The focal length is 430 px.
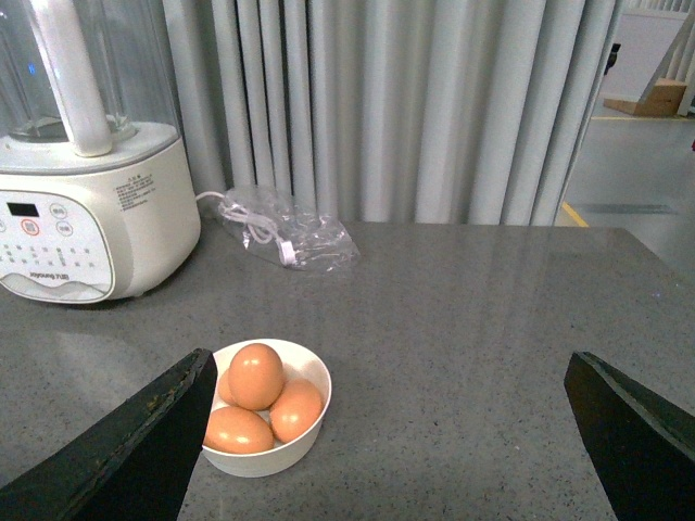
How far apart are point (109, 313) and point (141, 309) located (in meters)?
0.036

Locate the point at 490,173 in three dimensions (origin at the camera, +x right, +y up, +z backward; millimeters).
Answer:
(232, 151, -704)

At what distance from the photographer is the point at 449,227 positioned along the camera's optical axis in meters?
0.717

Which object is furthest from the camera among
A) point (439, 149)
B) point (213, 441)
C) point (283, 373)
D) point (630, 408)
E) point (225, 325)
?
point (439, 149)

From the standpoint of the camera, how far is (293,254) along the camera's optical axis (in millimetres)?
591

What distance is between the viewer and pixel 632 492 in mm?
80

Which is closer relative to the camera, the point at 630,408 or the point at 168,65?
the point at 630,408

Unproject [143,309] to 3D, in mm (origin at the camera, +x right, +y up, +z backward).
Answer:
(-242, -52, -510)

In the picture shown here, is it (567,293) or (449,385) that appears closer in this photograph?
(449,385)

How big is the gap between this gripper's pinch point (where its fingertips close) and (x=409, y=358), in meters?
0.348

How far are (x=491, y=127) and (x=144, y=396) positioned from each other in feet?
2.267

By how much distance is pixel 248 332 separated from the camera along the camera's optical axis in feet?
1.558

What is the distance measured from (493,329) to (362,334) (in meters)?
0.147

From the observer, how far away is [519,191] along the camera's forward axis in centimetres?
71.2

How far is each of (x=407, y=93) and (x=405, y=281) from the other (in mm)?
296

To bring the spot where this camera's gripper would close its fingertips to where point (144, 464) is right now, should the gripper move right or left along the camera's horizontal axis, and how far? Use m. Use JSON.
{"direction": "left", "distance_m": 0.042}

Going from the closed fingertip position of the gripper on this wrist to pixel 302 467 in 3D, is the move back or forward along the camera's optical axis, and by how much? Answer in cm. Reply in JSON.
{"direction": "forward", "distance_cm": 23.1}

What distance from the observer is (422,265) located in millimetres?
608

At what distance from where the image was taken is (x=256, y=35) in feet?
1.911

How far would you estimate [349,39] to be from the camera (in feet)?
1.986

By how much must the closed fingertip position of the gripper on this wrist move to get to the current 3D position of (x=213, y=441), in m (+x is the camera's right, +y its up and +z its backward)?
(-0.106, -0.106, -0.214)

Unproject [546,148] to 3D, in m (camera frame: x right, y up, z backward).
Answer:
(0.308, 0.183, -0.667)

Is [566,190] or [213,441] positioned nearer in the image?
[213,441]

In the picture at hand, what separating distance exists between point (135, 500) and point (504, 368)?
407 mm

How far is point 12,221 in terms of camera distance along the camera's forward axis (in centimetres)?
42.9

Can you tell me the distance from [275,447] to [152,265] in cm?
27.8

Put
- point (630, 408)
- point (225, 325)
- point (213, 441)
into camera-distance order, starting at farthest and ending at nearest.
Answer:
point (225, 325), point (213, 441), point (630, 408)
